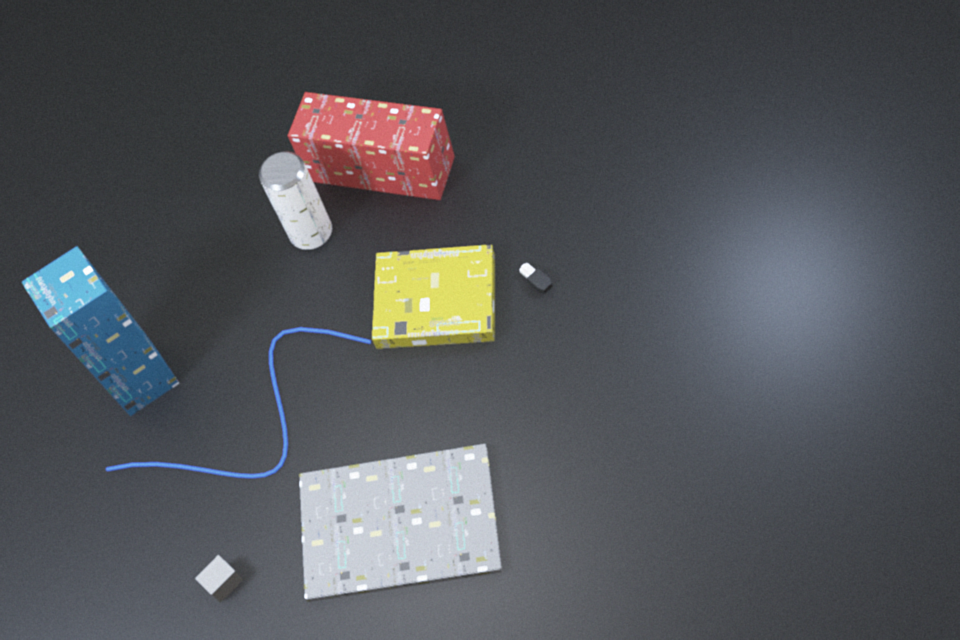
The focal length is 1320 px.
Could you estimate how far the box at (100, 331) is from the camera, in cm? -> 137 centimetres
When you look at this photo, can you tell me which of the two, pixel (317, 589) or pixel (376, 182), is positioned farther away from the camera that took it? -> pixel (376, 182)
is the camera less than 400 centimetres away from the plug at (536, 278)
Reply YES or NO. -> YES
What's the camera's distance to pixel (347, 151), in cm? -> 154 centimetres
